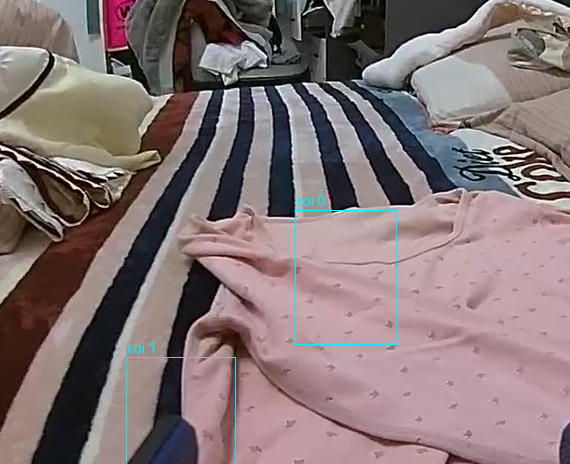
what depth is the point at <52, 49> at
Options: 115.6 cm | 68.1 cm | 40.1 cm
68.1 cm

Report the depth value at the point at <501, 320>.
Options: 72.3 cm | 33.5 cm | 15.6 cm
33.5 cm

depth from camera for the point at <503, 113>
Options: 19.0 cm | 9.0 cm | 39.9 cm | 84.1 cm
84.1 cm

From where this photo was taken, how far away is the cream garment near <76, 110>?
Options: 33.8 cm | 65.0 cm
65.0 cm

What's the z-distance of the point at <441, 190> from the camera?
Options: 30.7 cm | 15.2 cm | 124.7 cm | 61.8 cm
61.8 cm

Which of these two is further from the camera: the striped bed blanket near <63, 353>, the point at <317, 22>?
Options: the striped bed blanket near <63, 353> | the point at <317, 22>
the point at <317, 22>

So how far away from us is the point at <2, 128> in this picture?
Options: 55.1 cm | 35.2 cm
55.1 cm

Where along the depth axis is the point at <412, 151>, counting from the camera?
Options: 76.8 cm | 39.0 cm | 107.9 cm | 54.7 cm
76.8 cm

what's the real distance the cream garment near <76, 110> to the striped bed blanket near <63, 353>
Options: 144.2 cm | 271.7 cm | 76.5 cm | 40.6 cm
40.6 cm

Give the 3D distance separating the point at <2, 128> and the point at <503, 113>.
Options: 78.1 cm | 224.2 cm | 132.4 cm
78.1 cm

